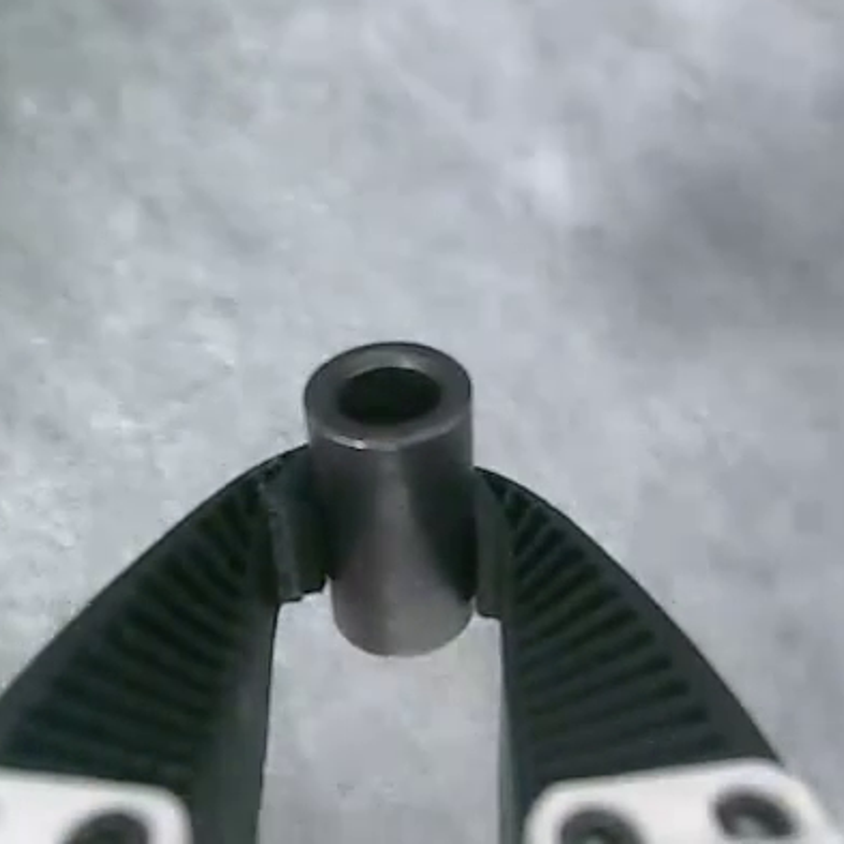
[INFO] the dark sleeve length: 0.041 meters
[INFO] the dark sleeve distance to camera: 0.113 meters
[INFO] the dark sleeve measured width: 0.019 meters
